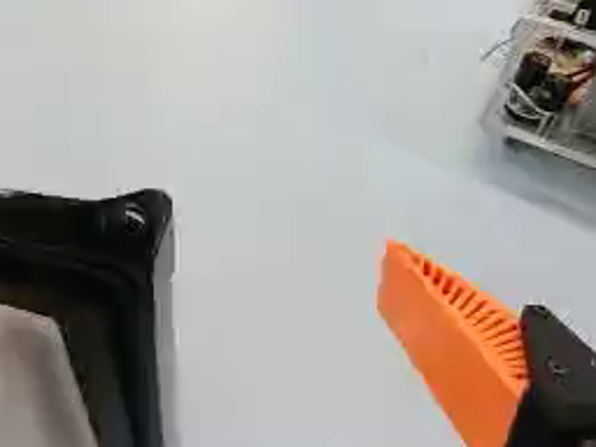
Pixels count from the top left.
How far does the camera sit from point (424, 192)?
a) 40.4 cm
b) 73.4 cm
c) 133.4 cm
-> c) 133.4 cm
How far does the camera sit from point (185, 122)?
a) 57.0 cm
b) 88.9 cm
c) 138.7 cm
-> c) 138.7 cm
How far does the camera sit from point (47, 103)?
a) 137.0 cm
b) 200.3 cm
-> a) 137.0 cm
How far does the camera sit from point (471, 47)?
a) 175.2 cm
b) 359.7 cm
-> a) 175.2 cm
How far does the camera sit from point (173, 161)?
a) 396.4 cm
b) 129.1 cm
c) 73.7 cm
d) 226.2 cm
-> b) 129.1 cm
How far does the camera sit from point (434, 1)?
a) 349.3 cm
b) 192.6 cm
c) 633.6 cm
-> b) 192.6 cm
